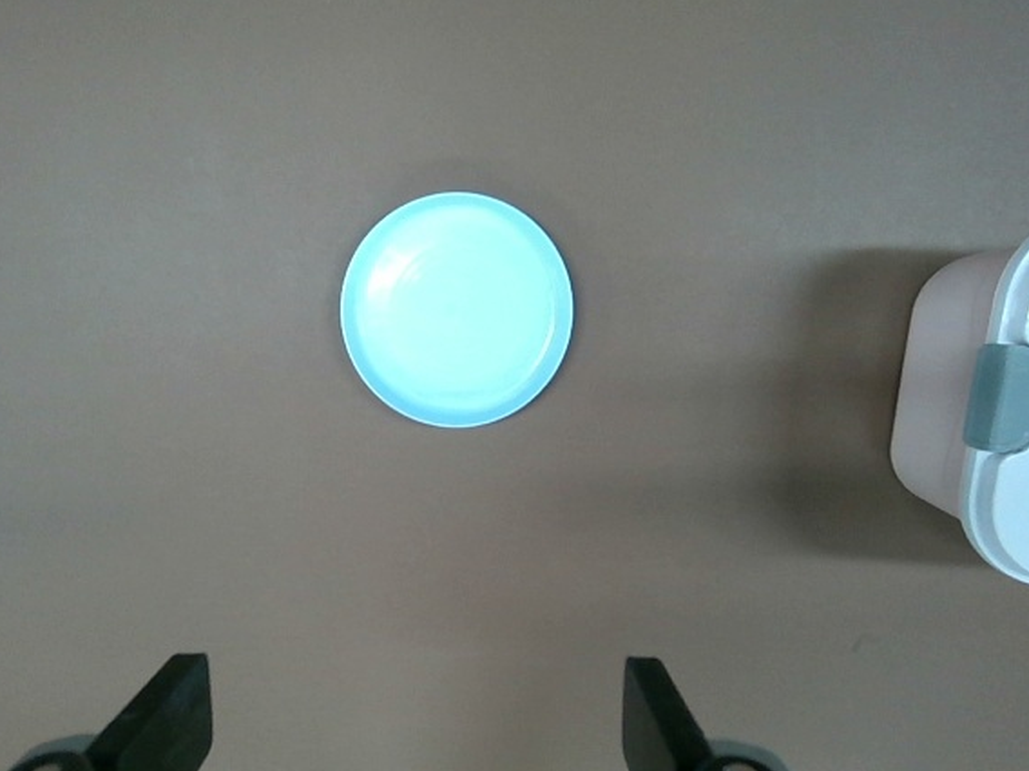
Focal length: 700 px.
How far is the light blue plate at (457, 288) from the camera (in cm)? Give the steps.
Real span ~ 18.4 cm
Edges: (456, 192), (456, 426)
Apparent span = 426 - 192 = 234 px
Depth = focal length * real span / apparent span = 700 * 18.4 / 234 = 55.0 cm
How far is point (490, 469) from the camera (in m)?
0.598
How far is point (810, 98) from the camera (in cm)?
53.6
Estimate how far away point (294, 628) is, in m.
0.630
